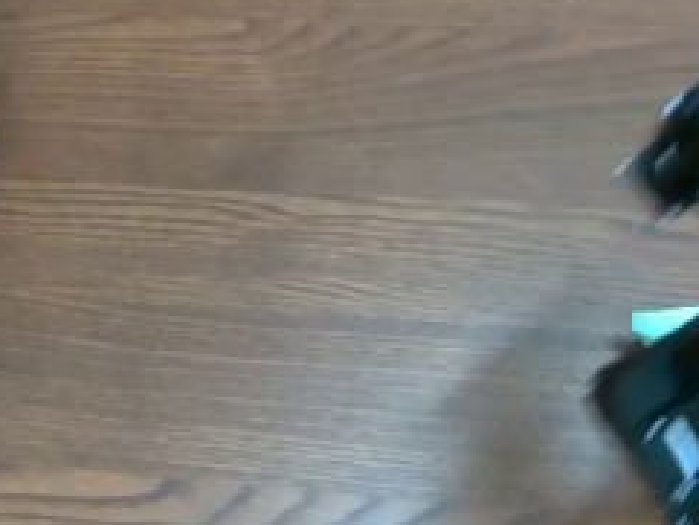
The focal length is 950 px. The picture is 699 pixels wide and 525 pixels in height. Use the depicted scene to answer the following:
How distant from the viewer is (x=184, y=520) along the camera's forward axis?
0.459 metres

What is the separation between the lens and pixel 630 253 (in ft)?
1.707

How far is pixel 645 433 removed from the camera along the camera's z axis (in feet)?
1.001

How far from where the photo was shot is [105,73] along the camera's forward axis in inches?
22.15

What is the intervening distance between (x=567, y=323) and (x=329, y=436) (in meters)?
0.137

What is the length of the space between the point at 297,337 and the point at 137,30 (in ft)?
0.745

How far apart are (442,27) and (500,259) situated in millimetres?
158

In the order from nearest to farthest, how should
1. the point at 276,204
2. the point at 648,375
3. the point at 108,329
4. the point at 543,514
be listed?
the point at 648,375 → the point at 543,514 → the point at 108,329 → the point at 276,204

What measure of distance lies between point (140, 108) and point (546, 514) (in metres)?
0.316

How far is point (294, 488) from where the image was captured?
466mm

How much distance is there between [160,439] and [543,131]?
0.899 feet

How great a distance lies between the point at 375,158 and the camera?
0.542m

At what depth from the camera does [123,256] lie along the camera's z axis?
51.3 centimetres

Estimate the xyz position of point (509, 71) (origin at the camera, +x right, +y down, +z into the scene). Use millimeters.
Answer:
(94, -115, 568)

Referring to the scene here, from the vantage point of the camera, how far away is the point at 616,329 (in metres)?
0.504

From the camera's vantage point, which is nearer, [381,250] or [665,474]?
[665,474]

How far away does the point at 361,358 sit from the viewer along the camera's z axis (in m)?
0.493

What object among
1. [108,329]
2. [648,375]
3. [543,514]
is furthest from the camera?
[108,329]

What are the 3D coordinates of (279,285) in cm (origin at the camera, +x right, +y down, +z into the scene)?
(-3.9, 1.2, 50.9)

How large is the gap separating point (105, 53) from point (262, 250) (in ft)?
0.554

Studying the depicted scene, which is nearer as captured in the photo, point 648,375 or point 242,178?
point 648,375

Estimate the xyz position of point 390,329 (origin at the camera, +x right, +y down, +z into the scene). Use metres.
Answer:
(0.020, 0.034, 0.500)

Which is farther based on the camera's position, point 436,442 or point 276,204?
point 276,204
